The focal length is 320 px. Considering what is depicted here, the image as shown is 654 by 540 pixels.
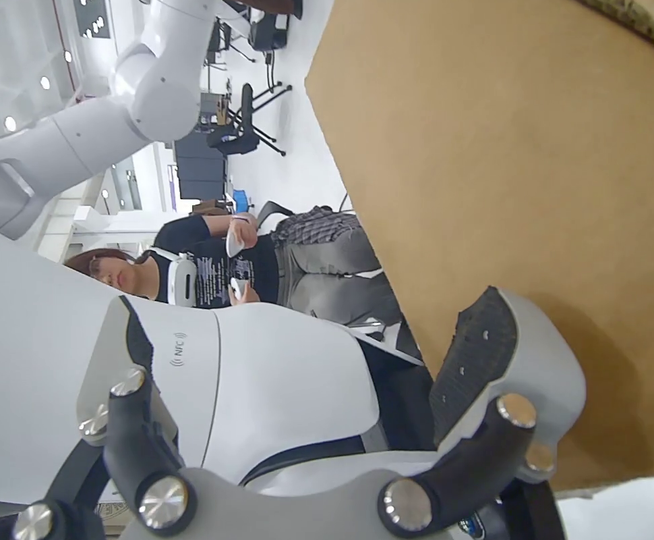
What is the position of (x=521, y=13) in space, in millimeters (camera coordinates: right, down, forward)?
(70, -92, 117)

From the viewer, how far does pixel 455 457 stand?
0.066 m

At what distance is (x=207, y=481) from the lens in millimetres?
57

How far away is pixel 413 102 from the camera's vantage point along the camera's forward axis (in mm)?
156

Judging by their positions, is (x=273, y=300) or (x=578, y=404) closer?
(x=578, y=404)

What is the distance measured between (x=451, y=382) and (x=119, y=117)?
1.657ft

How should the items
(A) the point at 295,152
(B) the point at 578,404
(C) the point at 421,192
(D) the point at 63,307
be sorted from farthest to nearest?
1. (A) the point at 295,152
2. (D) the point at 63,307
3. (C) the point at 421,192
4. (B) the point at 578,404

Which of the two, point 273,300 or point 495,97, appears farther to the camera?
point 273,300

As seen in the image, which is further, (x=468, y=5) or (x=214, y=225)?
(x=214, y=225)

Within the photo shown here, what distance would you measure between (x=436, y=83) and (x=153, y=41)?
41.4 cm

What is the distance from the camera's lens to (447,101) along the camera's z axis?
0.138 m

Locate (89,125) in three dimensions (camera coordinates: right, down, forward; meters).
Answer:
(-0.312, -0.189, 0.395)

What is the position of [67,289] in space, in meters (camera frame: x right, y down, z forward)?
(-0.242, 0.018, 0.276)

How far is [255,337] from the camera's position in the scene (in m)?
0.343

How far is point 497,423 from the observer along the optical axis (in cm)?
7.0

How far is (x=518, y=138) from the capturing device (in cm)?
11.2

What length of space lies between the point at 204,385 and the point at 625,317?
0.983ft

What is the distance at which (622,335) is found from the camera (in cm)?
9.0

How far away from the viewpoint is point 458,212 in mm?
129

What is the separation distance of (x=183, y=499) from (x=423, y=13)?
0.205 m

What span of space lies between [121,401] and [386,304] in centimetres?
79.4

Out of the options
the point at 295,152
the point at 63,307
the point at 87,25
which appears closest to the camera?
the point at 63,307

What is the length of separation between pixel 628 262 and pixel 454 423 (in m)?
0.064
